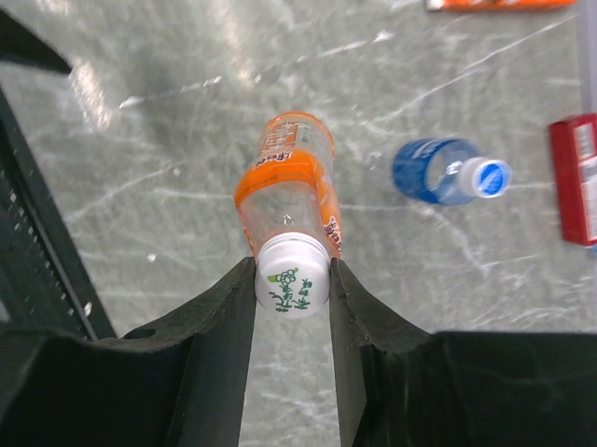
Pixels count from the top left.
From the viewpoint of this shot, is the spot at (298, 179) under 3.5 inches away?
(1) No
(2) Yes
1

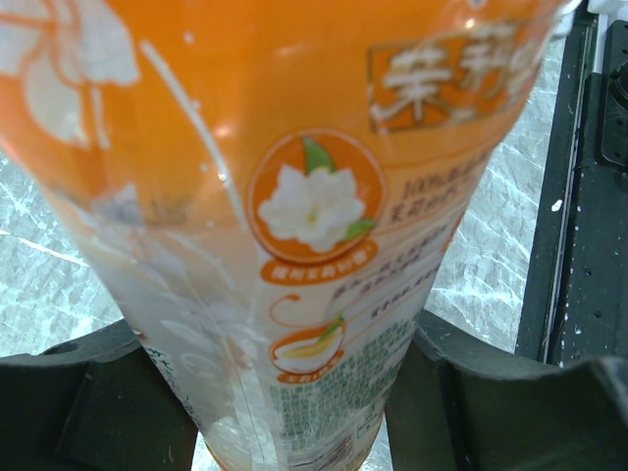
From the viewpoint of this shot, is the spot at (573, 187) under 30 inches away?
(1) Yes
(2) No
1

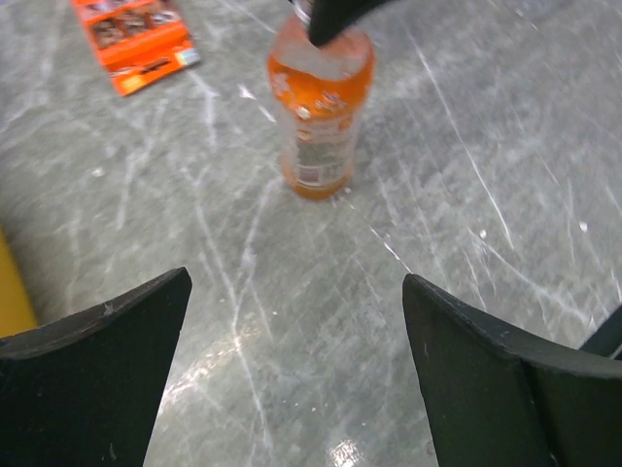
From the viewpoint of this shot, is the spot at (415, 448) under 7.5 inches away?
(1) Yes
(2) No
2

